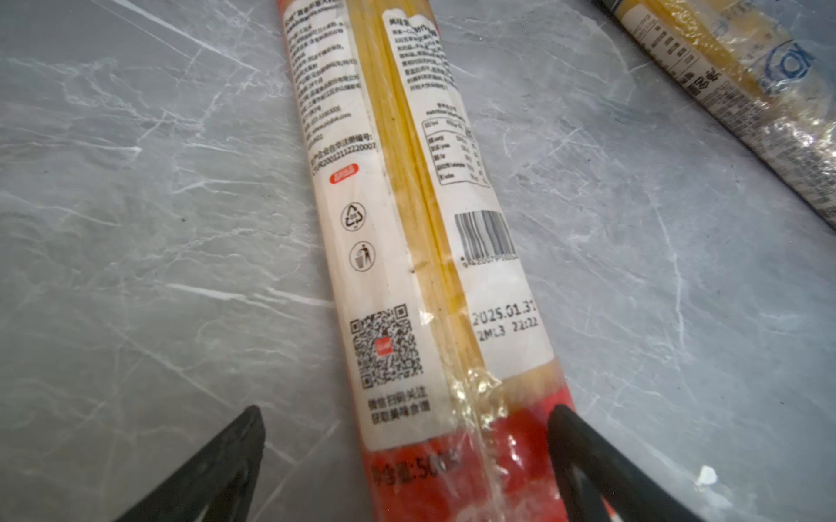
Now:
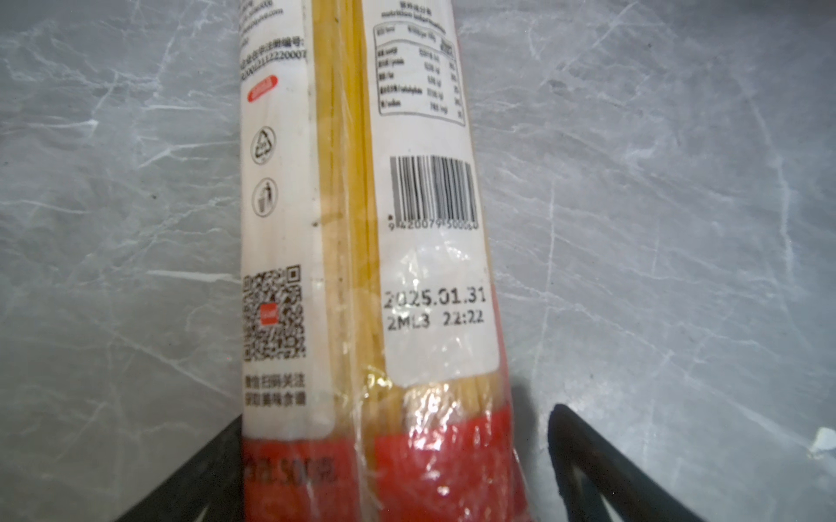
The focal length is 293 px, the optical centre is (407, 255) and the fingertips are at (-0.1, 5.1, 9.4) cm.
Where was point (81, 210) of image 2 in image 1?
[112, 223]
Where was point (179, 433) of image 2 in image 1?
[175, 437]
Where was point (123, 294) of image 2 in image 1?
[140, 302]
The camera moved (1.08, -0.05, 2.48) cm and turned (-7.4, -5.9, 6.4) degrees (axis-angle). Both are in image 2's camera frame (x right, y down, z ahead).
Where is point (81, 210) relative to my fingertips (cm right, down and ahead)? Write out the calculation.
In image 1: (112, 223)
Lens distortion: small
Corrected for the turn = (112, 223) rotated by (7.4, 5.9, -6.4) degrees = (160, 218)
Disparity in x = 160 - 81 = 79 px
Pixels from centre = 160 - 407 = -247 px
Depth = (focal length · move right - pixels from centre · move ahead) / disparity = (293 · 1.08 - (-247) · 2.48) / 79 = (316.44 - (-612.56)) / 79 = 929 / 79 = 11.8 cm
Right of the camera = (x - centre x) · depth / focal length = (81 - 407) · 11.8 / 293 = -13.1 cm
Down from the camera = (y - centre y) · depth / focal length = (210 - 255) · 11.8 / 293 = -1.8 cm
Offset = (right, down, depth) - fingertips = (-13.1, -1.8, 11.8) - (-0.1, 5.1, 9.4) = (-13.0, -6.9, 2.4) cm
If I closed now, would that point be between the fingertips? no
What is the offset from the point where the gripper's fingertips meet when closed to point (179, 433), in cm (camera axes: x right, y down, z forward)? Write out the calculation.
In image 1: (175, 437)
Lens distortion: small
Corrected for the turn = (175, 437) rotated by (7.4, 5.9, -6.4) degrees = (250, 398)
Disparity in x = 250 - 179 = 71 px
Pixels from centre = 250 - 407 = -157 px
Depth = (focal length · move right - pixels from centre · move ahead) / disparity = (293 · 1.08 - (-157) · 2.48) / 71 = (316.44 - (-389.36)) / 71 = 705.8 / 71 = 9.9 cm
Right of the camera ≈ -7.7 cm
Down from the camera ≈ 5.6 cm
Offset = (right, down, depth) - fingertips = (-7.7, 5.6, 9.9) - (-0.1, 5.1, 9.4) = (-7.6, 0.5, 0.5) cm
If I closed now, would that point be between the fingertips? no
